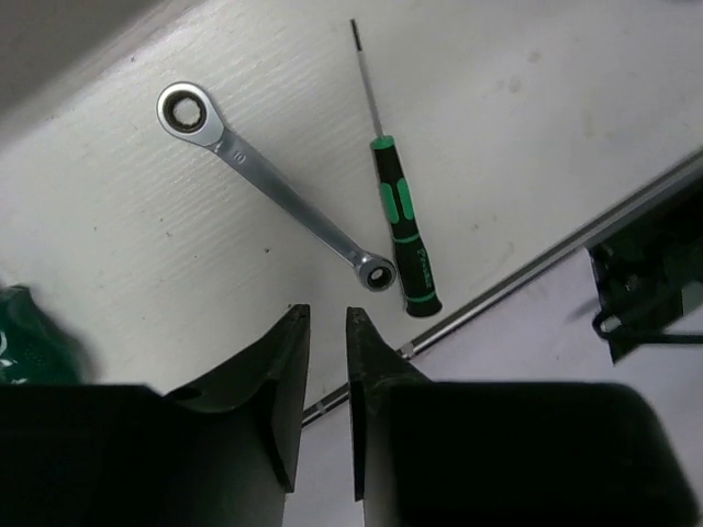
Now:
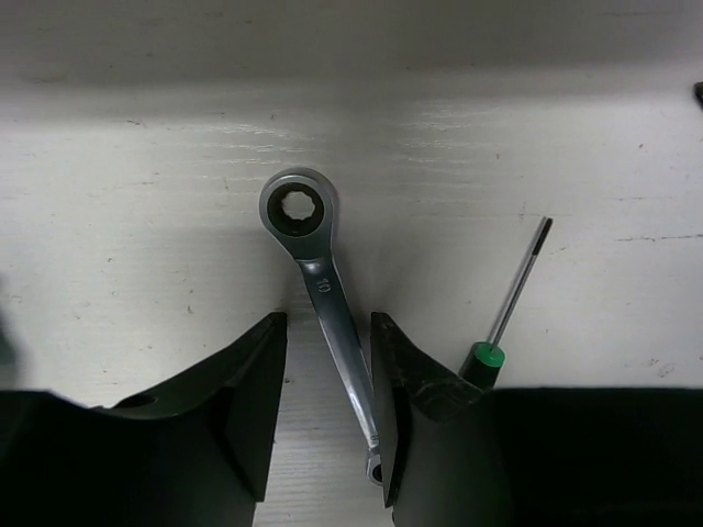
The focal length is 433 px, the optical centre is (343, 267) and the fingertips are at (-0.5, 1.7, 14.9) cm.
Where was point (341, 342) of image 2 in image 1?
[284, 198]
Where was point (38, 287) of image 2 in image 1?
[63, 278]
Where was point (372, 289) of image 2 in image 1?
[275, 141]
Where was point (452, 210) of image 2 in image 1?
[287, 54]
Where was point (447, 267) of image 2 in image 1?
[313, 95]
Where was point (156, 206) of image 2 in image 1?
[100, 170]
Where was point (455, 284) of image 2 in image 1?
[327, 105]
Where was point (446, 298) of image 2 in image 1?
[327, 119]
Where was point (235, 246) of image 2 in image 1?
[169, 167]
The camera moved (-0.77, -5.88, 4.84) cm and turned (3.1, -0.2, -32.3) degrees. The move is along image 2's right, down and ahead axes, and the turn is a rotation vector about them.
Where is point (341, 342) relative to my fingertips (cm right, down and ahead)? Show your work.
Match in image 1: (284, 198)
Lens distortion: small
Without the rotation = (284, 198) rotated by (-3.1, 0.2, 32.3) degrees = (325, 200)
Parallax in y = 200 - 342 = -142 px
Pixels from centre = 200 - 267 = -67 px
Depth = (focal length * move down - pixels from centre * move ahead) / parallax = (433 * (-5.88) - (-67) * 4.84) / (-142) = (-2546.04 - (-324.28)) / (-142) = -2221.76 / (-142) = 15.6 cm
Right of the camera = (x - centre x) * depth / focal length = (341 - 343) * 15.6 / 433 = -0.1 cm
Down from the camera = (y - centre y) * depth / focal length = (342 - 267) * 15.6 / 433 = 2.7 cm
Offset = (right, down, depth) - fingertips = (-0.1, 2.7, 15.6) - (-0.5, 1.7, 14.9) = (0.4, 1.0, 0.7) cm
Between the fingers? maybe
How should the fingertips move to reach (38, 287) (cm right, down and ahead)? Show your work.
Match in image 1: (63, 278)
Lens distortion: small
Without the rotation = (63, 278) rotated by (-3.1, 0.2, 32.3) degrees = (98, 150)
Parallax in y = 150 - 287 = -137 px
Pixels from centre = 150 - 267 = -117 px
Depth = (focal length * move down - pixels from centre * move ahead) / parallax = (433 * (-5.88) - (-117) * 4.84) / (-137) = (-2546.04 - (-566.28)) / (-137) = -1979.76 / (-137) = 14.5 cm
Right of the camera = (x - centre x) * depth / focal length = (38 - 343) * 14.5 / 433 = -10.2 cm
Down from the camera = (y - centre y) * depth / focal length = (287 - 267) * 14.5 / 433 = 0.7 cm
Offset = (right, down, depth) - fingertips = (-10.2, 0.7, 14.5) - (-0.5, 1.7, 14.9) = (-9.7, -1.0, -0.4) cm
Between the fingers? no
